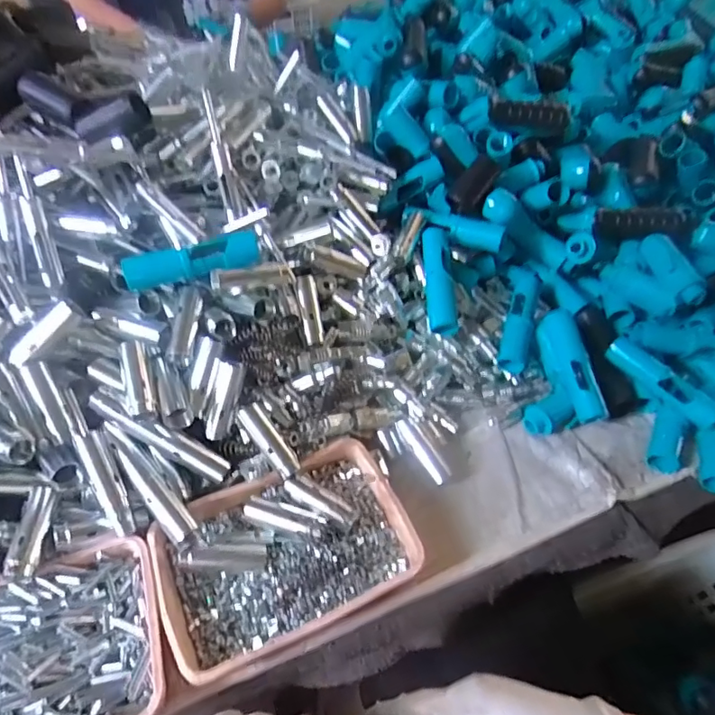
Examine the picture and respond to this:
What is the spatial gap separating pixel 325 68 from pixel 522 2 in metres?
0.389

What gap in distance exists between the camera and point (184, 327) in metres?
0.474

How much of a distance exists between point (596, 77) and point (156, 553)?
91.7 centimetres

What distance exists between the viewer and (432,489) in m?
0.499

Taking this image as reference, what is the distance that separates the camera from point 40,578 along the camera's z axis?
0.406 meters

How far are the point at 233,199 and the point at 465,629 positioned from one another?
599 millimetres

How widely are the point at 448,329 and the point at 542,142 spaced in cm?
29.3

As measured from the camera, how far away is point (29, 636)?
37.9 centimetres

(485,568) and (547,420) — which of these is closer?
(485,568)

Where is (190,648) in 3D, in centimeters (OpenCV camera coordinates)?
(-12.5, 21.8, 38.9)

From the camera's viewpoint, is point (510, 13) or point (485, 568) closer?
point (485, 568)

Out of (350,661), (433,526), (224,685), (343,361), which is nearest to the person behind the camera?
(224,685)

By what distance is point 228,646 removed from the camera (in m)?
0.403

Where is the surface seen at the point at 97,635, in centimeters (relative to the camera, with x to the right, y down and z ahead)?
(-19.6, 21.0, 39.3)

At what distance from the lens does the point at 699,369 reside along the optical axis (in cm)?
58.8

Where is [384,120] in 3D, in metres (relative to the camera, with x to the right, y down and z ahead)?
(0.034, -0.294, 0.655)

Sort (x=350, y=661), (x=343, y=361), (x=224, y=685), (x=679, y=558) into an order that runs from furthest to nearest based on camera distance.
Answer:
(x=679, y=558)
(x=343, y=361)
(x=350, y=661)
(x=224, y=685)

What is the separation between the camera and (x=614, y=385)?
1.817 ft

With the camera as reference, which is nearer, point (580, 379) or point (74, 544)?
point (74, 544)

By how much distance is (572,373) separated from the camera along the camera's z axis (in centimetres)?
54.1

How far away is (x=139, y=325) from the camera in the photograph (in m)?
0.485

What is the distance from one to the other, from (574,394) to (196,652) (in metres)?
0.415

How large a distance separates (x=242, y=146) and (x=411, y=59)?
11.30 inches
